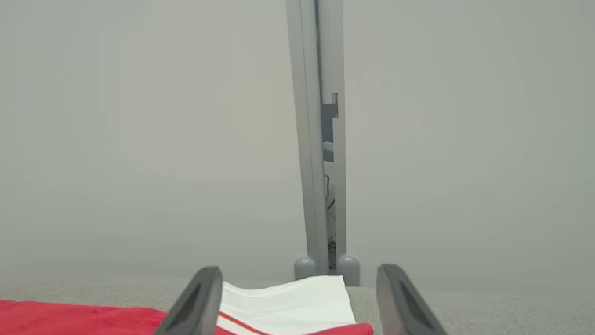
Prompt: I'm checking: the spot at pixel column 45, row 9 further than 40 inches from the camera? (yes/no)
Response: no

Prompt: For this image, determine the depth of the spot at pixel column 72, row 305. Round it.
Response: I'd estimate 12 inches.

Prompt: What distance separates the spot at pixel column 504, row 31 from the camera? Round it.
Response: I'd estimate 20 inches.

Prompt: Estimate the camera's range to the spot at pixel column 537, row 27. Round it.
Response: About 20 inches.

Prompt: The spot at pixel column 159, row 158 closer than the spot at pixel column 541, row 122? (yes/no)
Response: no

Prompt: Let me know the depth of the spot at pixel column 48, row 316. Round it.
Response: 12 inches from the camera.

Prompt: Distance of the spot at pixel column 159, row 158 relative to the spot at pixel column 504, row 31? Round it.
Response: Roughly 20 inches in a straight line.

